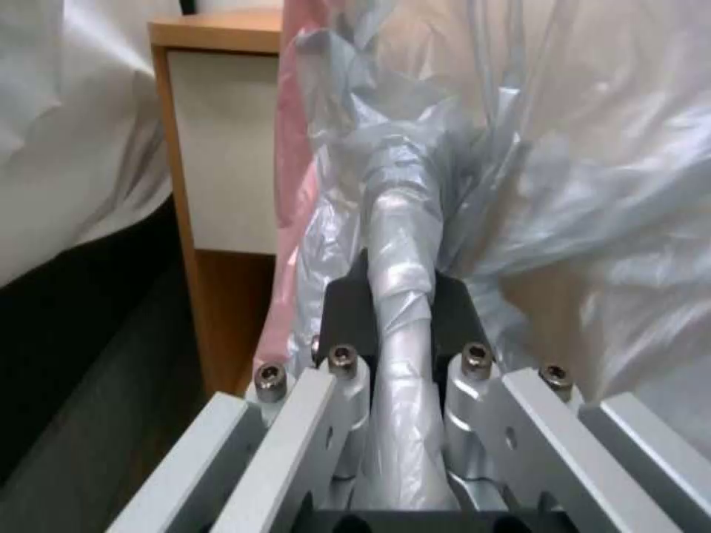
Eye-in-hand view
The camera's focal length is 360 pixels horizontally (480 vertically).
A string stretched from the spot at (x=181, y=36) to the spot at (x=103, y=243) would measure 0.19 meters.
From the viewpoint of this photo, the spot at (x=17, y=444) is 0.32 meters away.
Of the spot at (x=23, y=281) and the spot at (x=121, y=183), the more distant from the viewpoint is the spot at (x=121, y=183).
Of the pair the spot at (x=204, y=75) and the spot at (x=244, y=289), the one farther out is the spot at (x=244, y=289).
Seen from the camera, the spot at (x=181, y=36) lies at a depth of 0.29 meters.
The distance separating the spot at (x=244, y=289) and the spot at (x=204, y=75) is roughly 0.29 meters.
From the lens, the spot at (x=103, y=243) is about 0.37 meters away.
